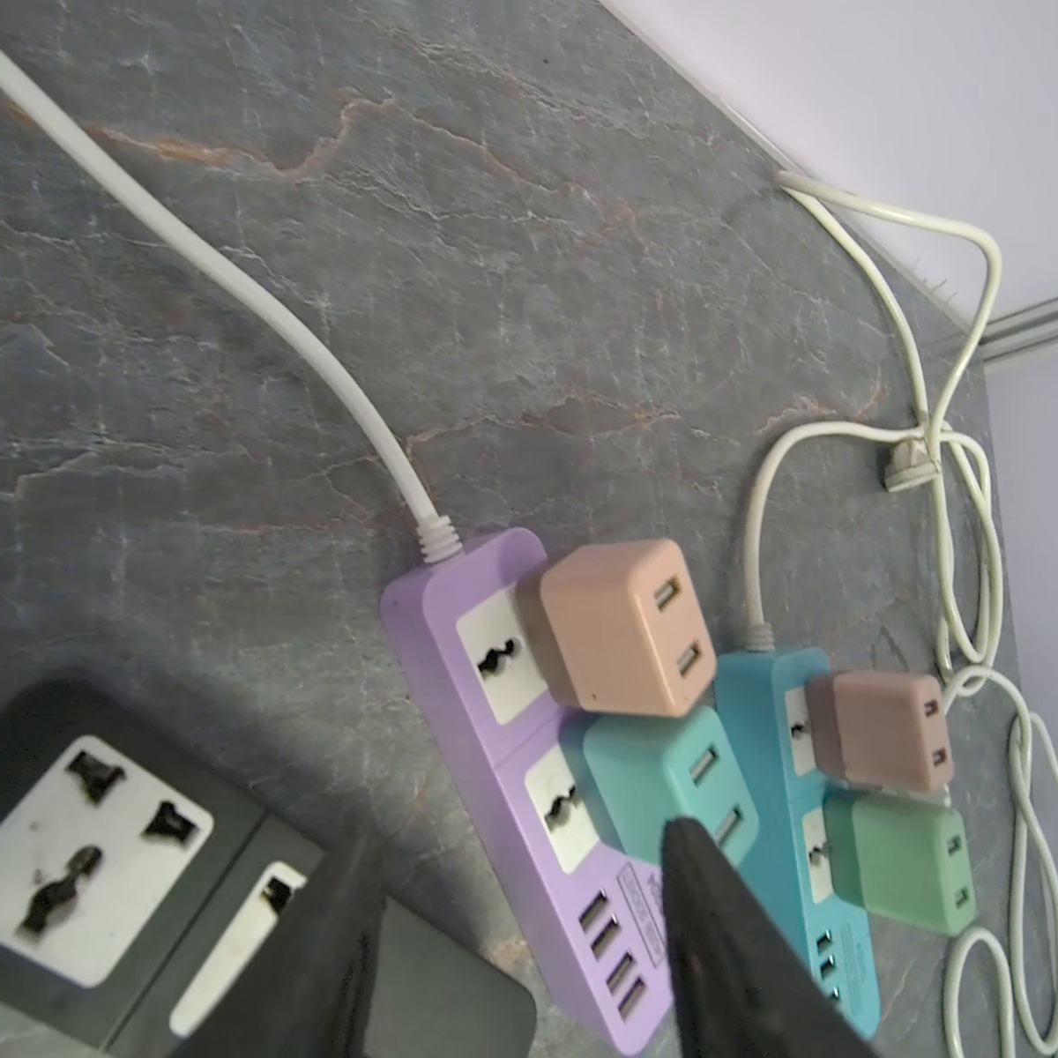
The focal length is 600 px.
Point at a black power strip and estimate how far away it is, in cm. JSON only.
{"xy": [80, 875], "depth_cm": 12.0}
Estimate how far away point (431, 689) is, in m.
0.185
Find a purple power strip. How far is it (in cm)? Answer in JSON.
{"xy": [592, 920], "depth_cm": 18.9}
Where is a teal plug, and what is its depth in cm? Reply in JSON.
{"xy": [656, 769], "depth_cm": 15.6}
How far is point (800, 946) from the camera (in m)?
0.249
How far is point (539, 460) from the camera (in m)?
0.242
